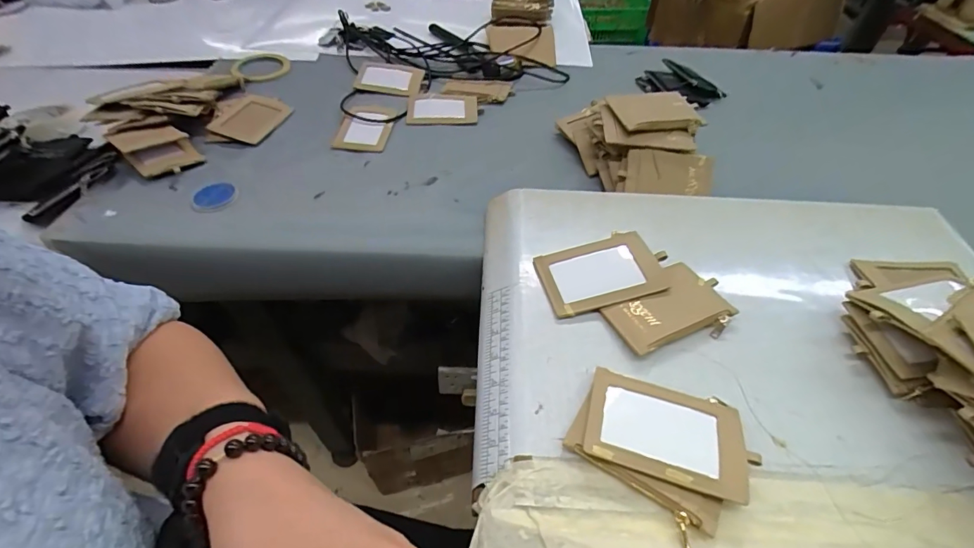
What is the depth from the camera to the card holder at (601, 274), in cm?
42.9
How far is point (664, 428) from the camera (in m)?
0.324
